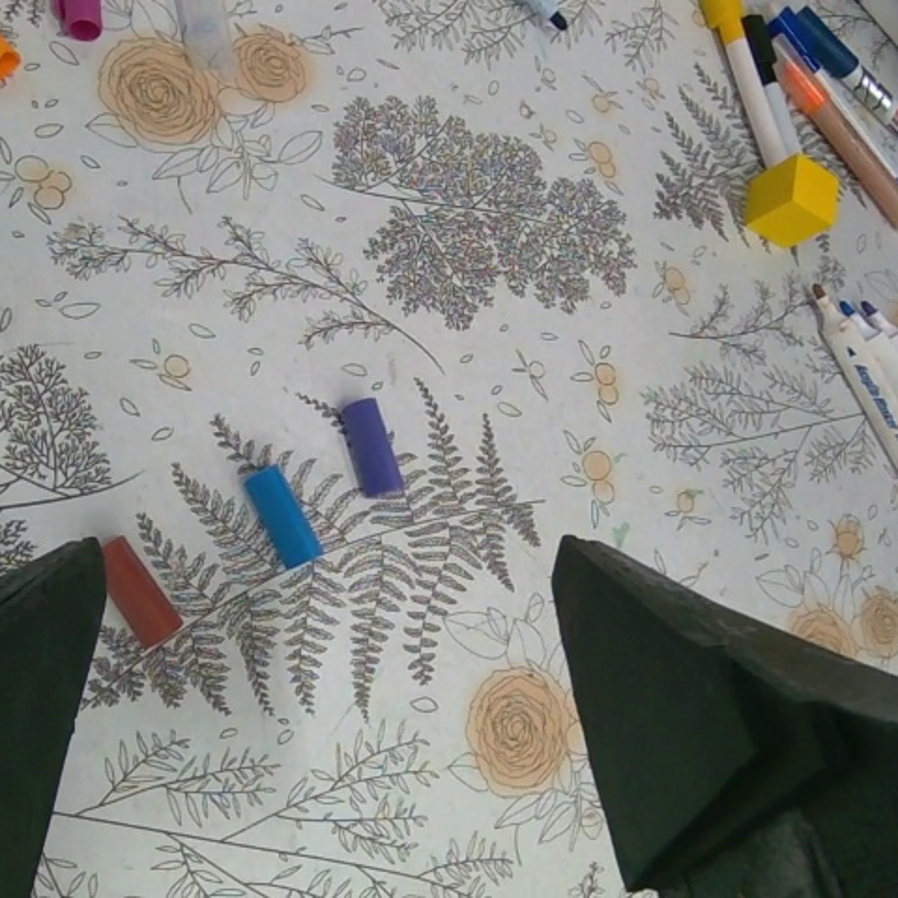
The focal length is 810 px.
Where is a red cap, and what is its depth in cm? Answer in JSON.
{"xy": [144, 595], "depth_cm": 22.1}
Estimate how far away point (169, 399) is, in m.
0.241
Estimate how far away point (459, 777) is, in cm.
25.2
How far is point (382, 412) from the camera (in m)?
0.267
